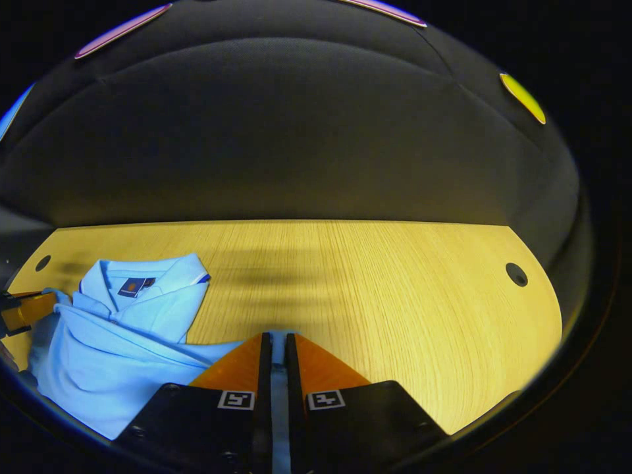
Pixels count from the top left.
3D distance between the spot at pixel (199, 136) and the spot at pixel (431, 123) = 22.8 cm
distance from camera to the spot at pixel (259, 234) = 23.9 cm
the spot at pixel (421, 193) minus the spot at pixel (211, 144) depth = 7.3 cm
